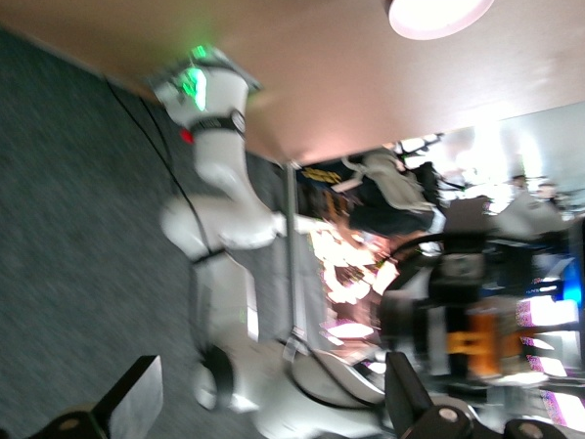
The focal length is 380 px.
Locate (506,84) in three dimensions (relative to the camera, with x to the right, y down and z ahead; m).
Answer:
(0.591, -0.373, 1.028)

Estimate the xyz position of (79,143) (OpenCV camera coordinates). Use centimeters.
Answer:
(-46.9, -16.8, 83.6)

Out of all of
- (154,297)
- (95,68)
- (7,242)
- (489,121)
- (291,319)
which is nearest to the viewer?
(7,242)

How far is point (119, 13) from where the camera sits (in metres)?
0.678

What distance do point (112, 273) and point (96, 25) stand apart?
515 mm

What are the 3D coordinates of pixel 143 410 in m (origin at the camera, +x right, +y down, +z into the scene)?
(-0.053, 0.068, 0.134)

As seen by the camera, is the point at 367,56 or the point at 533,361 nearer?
the point at 533,361

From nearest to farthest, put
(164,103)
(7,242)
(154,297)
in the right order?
(7,242) → (164,103) → (154,297)

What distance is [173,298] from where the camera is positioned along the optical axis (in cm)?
102.7

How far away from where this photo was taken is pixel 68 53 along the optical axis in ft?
2.553

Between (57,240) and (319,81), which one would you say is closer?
(57,240)

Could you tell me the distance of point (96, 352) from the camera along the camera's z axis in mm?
810

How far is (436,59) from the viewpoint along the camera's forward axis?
2.913 ft

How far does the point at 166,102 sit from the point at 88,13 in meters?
0.255

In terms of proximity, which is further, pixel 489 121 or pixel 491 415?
pixel 489 121

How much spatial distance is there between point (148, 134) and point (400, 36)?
668 mm

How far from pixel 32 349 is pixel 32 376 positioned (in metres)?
0.048

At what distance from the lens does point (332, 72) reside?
916 mm

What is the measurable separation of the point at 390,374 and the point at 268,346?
536 mm

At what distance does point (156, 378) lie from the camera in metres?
0.147

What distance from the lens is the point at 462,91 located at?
1.049 m

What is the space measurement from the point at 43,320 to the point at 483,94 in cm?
121.9

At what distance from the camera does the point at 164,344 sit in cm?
97.8
